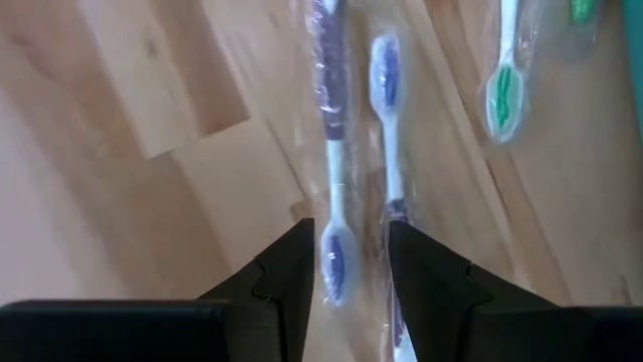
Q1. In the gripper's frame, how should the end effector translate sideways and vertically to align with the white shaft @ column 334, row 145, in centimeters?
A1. It's 0.6 centimeters left and 2.2 centimeters up in the gripper's frame.

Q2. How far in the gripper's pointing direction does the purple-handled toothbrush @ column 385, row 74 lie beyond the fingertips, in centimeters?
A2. About 5.4 centimeters.

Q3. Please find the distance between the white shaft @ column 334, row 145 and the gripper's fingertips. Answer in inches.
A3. Estimated at 2.0 inches.

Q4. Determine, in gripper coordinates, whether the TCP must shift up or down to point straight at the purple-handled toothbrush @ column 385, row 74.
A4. You'd move up.

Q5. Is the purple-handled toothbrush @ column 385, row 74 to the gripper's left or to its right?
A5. I'm going with right.

